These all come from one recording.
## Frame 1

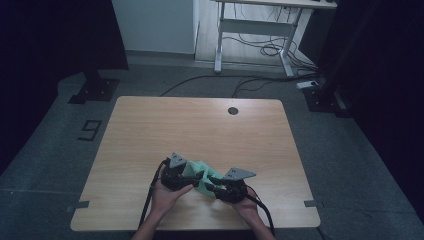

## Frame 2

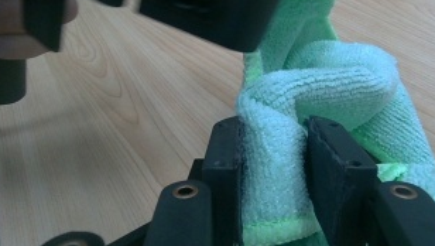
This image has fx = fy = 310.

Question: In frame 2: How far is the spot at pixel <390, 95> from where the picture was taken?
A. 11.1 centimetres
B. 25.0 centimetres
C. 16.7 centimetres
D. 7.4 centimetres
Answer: A

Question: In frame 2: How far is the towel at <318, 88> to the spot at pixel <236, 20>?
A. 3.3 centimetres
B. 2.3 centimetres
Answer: A

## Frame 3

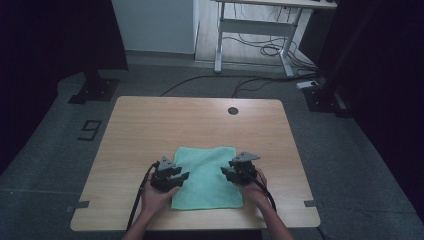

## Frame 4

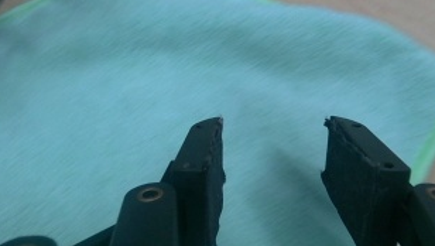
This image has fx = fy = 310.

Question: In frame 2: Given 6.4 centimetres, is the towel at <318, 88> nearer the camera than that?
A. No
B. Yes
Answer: A

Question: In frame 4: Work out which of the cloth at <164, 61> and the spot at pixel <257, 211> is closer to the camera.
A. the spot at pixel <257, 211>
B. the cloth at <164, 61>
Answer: A

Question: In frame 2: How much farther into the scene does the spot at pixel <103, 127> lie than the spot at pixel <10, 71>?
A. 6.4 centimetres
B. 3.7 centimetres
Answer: A

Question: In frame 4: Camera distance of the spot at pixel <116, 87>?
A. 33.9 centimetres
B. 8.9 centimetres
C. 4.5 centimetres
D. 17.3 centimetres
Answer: D

